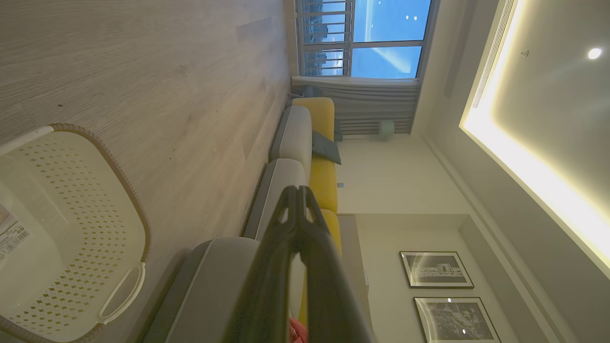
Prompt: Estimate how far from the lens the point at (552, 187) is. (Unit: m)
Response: 2.170

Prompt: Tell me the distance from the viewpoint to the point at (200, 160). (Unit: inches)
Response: 38.6

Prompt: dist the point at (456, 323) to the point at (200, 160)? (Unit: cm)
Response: 258.7

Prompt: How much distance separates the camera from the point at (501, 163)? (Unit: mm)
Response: 2553

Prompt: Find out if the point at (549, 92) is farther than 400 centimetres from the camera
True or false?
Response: False.

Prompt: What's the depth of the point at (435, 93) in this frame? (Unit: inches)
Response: 147.0

